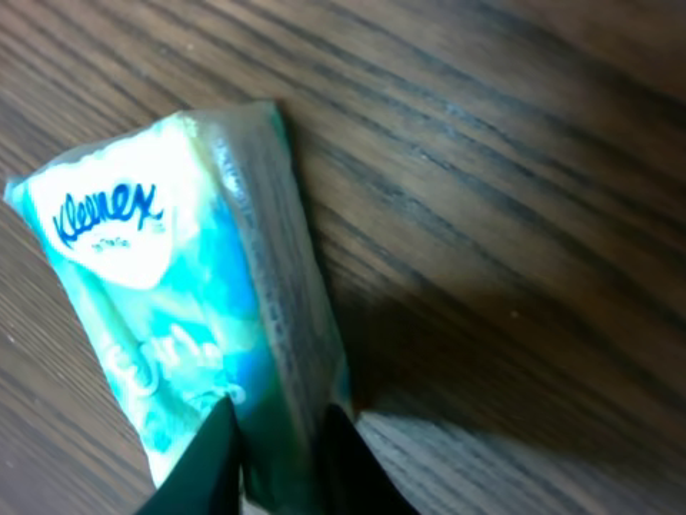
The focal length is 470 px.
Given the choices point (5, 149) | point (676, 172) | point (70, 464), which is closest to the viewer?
point (676, 172)

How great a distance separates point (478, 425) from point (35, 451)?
0.596 feet

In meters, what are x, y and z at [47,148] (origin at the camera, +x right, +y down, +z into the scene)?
(-0.077, -0.029, 0.113)

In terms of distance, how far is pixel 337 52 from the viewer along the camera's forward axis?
78 millimetres

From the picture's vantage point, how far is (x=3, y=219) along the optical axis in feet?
0.431

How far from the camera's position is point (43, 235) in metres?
0.089

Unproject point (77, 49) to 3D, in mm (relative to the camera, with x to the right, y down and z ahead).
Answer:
(-60, -47, 98)

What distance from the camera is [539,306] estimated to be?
8.0 cm

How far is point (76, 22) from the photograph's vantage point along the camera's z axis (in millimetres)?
96

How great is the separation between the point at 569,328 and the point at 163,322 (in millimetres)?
71

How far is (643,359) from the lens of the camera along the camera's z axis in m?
0.077

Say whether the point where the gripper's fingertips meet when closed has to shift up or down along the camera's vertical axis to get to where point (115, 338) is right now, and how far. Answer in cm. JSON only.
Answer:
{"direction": "up", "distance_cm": 1.8}

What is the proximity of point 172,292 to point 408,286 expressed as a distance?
43 millimetres

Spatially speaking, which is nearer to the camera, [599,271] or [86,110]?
[599,271]

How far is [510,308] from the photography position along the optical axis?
8.2 centimetres

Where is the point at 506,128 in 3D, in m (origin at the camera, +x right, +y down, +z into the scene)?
(0.024, -0.019, 0.073)

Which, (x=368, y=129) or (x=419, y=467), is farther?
(x=419, y=467)

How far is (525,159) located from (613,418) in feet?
0.151

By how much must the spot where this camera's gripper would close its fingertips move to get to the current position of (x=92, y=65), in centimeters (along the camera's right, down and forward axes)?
(-4.6, -7.8, 0.4)

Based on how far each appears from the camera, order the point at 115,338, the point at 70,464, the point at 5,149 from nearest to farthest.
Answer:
the point at 115,338 < the point at 5,149 < the point at 70,464

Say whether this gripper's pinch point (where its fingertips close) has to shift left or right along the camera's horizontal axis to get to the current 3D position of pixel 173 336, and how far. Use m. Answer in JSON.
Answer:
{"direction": "left", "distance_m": 0.022}

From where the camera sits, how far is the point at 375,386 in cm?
9.9

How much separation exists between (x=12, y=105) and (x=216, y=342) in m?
0.091

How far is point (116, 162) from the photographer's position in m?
0.073

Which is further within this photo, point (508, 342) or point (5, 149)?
point (5, 149)

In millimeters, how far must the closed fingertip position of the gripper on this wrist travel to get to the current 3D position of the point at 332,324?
22
